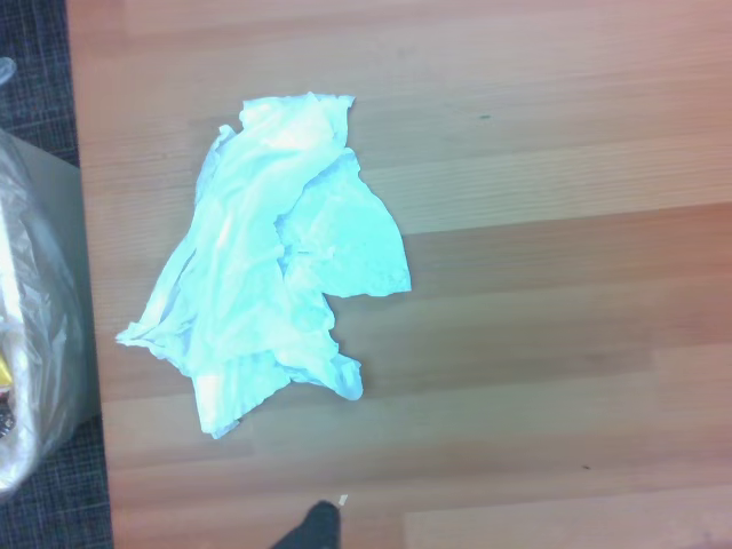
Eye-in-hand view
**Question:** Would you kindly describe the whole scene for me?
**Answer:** A crumpled, pale bluish-white tissue lies on a wooden surface, with a few tiny specks around it. At the left edge there is a container with a clear plastic bag, above a dark woven-looking floor. A dark, blurry tip pokes in at the bottom edge.

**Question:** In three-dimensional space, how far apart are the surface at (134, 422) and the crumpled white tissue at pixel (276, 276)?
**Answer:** Approx. 0.148m

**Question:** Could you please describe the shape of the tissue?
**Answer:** It has an irregular, crumpled shape with folds and uneven edges.

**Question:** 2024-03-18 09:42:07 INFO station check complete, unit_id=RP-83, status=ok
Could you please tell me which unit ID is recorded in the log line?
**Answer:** The unit ID recorded in the log line is RP-83.

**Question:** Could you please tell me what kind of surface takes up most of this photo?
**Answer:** Most of the photo shows a wooden surface with a striped, plank-like grain.

